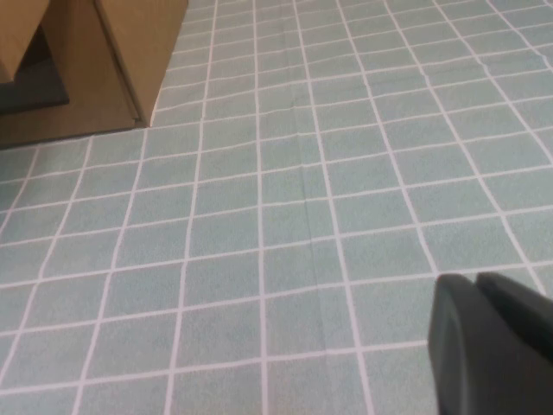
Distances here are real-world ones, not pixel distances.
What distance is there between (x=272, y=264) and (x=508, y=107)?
0.728 ft

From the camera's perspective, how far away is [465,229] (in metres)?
0.310

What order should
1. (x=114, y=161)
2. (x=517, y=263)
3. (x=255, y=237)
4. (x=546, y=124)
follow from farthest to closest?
1. (x=114, y=161)
2. (x=546, y=124)
3. (x=255, y=237)
4. (x=517, y=263)

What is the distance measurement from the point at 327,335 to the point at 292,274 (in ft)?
0.155

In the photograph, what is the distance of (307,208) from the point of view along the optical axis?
34.6 cm

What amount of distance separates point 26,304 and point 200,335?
11.8 cm

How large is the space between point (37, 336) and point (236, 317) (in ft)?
0.382

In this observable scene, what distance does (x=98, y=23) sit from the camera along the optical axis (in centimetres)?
39.1

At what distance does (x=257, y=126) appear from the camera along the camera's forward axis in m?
0.430

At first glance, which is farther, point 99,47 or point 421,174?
point 99,47

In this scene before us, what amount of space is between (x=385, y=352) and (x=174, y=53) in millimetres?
422

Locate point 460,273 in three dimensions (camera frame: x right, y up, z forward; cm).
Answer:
(10.4, -3.3, 28.6)

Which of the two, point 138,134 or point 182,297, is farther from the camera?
point 138,134

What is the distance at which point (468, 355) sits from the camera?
6.2 cm

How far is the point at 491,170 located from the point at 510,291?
0.885 feet

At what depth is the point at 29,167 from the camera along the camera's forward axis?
0.441 meters

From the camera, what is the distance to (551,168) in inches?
13.19

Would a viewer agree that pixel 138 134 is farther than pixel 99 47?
Yes

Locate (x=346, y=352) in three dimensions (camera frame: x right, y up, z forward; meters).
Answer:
(0.039, -0.070, 0.262)

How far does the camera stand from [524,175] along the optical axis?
1.101ft

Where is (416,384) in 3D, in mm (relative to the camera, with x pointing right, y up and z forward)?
(68, -80, 244)

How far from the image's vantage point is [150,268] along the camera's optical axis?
0.328 m

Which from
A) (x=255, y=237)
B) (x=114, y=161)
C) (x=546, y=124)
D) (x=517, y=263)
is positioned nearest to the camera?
(x=517, y=263)
